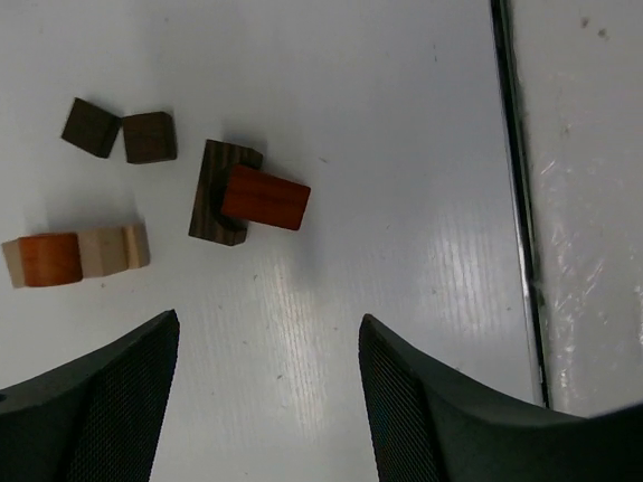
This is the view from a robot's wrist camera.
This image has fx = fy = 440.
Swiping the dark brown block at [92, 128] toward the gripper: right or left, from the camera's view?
right

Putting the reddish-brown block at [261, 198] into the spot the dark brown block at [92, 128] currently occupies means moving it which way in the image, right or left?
left

